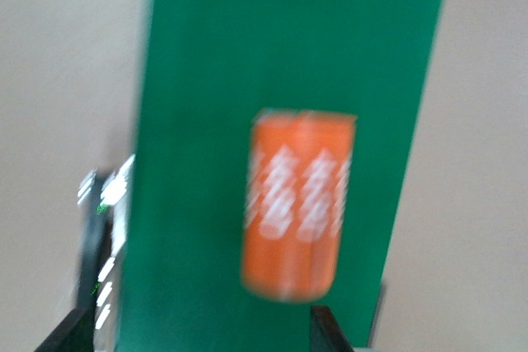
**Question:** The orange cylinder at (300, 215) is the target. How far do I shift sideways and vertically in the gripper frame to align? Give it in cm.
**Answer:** 4.6 cm right, 4.2 cm up

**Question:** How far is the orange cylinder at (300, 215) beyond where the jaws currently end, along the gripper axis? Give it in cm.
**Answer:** 1.8 cm

